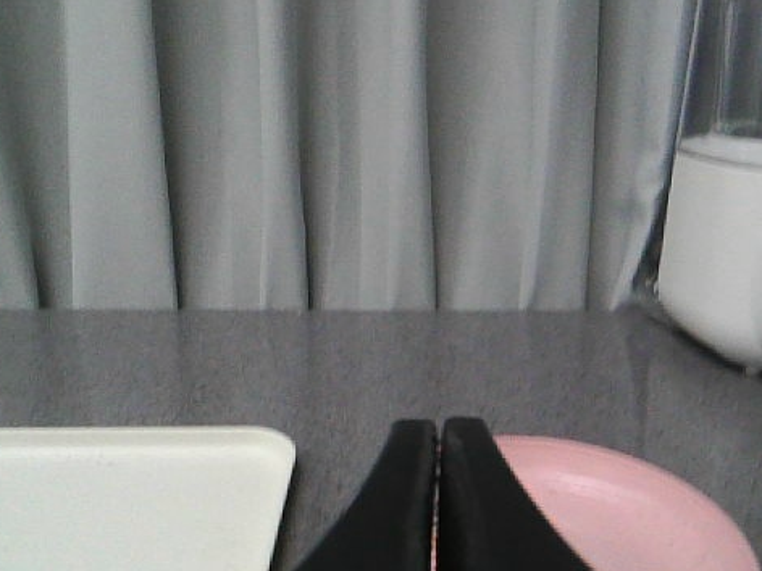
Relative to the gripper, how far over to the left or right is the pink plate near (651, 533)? Best guess: 113 millimetres right.
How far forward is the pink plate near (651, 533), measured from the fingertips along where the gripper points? Approximately 241 millimetres.
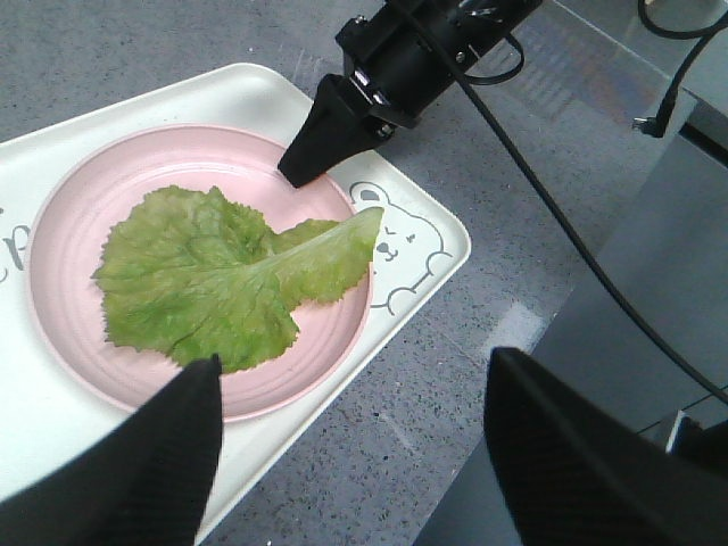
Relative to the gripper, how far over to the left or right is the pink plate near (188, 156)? Best guess: 117 millimetres left.
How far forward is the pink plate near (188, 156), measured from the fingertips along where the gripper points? Approximately 321 millimetres.
